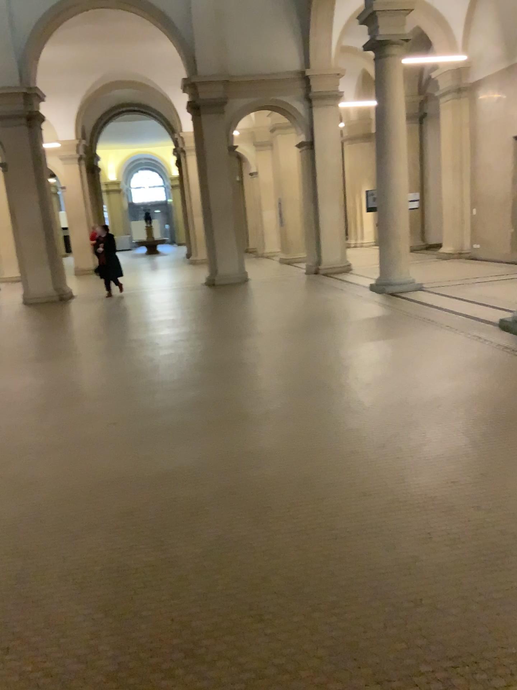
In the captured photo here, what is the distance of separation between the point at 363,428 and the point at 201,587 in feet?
6.47

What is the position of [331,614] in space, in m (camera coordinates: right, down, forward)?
(0.29, 1.08, 2.24)

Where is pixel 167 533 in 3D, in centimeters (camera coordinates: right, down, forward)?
(-46, 100, 292)

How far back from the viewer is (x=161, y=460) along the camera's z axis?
3834 mm

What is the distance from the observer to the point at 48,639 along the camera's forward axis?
2.24 metres

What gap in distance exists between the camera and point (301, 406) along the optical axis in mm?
4637

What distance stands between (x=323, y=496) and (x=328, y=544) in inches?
19.3

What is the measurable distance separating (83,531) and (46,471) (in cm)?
94

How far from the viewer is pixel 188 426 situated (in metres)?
4.41

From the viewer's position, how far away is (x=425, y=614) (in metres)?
2.19

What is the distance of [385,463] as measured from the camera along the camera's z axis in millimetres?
3529

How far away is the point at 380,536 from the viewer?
8.99 ft

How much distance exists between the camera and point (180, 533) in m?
2.91

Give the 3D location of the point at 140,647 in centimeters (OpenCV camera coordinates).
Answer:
(-44, 116, 215)

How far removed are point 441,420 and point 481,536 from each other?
1516 mm

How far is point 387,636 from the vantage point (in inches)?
82.8

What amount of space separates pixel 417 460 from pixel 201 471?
1.34 metres
